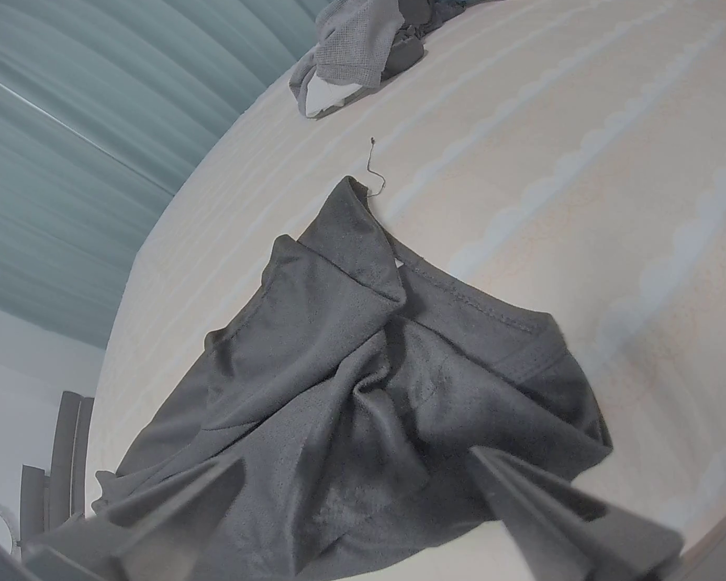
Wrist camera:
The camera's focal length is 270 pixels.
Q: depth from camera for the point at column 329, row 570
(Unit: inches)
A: 3.5 in
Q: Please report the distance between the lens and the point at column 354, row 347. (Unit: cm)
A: 13.8 cm
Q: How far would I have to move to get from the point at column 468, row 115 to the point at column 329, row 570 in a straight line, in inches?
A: 12.2 in
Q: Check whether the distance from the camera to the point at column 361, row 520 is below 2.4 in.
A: no
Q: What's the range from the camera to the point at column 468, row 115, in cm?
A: 19.5 cm
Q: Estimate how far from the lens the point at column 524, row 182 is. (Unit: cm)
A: 14.3 cm
